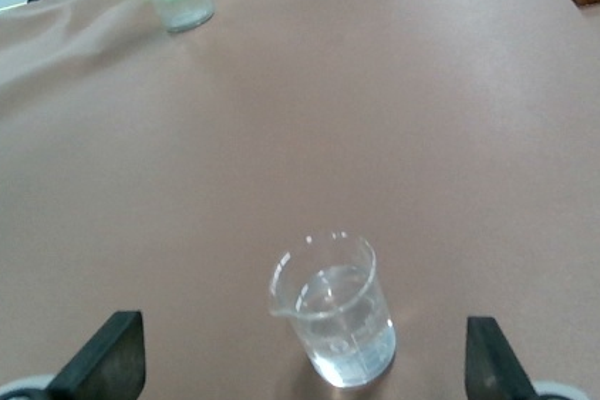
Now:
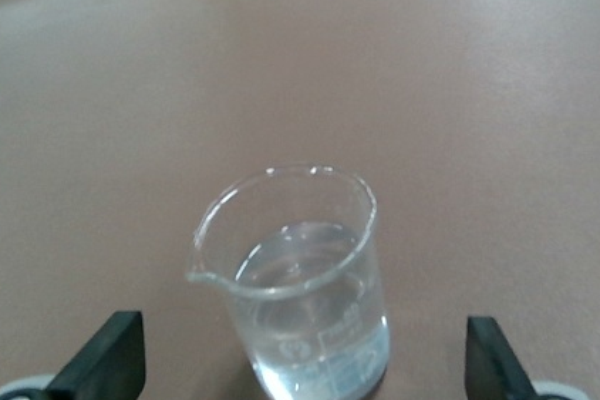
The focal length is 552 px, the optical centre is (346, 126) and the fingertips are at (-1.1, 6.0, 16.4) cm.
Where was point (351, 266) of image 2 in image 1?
[366, 293]
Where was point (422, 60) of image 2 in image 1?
[396, 121]
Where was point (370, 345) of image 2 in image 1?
[383, 338]
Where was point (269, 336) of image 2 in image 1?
[321, 340]
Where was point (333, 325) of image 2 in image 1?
[359, 329]
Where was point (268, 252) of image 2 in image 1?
[311, 288]
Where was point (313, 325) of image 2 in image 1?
[345, 330]
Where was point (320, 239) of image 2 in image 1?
[343, 275]
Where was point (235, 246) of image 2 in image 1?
[293, 289]
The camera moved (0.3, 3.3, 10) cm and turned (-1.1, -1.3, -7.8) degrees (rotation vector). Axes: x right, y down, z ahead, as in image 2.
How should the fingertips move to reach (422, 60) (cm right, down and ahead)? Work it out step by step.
In image 1: (396, 121)
Lens distortion: small
With the camera's turn undone = (396, 121) rotated by (1.1, 1.3, 7.8) degrees = (410, 118)
Disparity in y = 118 − 60 = 58 px
Pixels from centre = 118 − 126 = -8 px
Depth = (focal length × move down − pixels from centre × move ahead) ÷ disparity = (552 × 3.3 − (-8) × 10) ÷ 58 = (1821.6 − (-80)) ÷ 58 = 1901.6 ÷ 58 = 32.8 cm
Right of the camera = (x − centre x) × depth ÷ focal length = (422 − 346) × 32.8 ÷ 552 = 4.5 cm
Down from the camera = (y − centre y) × depth ÷ focal length = (60 − 126) × 32.8 ÷ 552 = -3.9 cm
From the fingertips = (right, down, depth) − fingertips = (4.5, -3.9, 32.8) − (-1.1, 6.0, 16.4) = (5.6, -9.9, 16.4) cm
Between the fingers? no
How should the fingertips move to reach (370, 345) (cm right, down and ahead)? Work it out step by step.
In image 1: (383, 338)
Lens distortion: small, but the shift is too small to rely on once the turn is undone
Depth ≈ 16.2 cm
Right of the camera = (x − centre x) × depth ÷ focal length = (370 − 346) × 16.2 ÷ 552 = 0.7 cm
Down from the camera = (y − centre y) × depth ÷ focal length = (345 − 126) × 16.2 ÷ 552 = 6.4 cm
From the fingertips = (right, down, depth) − fingertips = (0.7, 6.4, 16.2) − (-1.1, 6.0, 16.4) = (1.8, 0.4, -0.2) cm
Between the fingers? yes
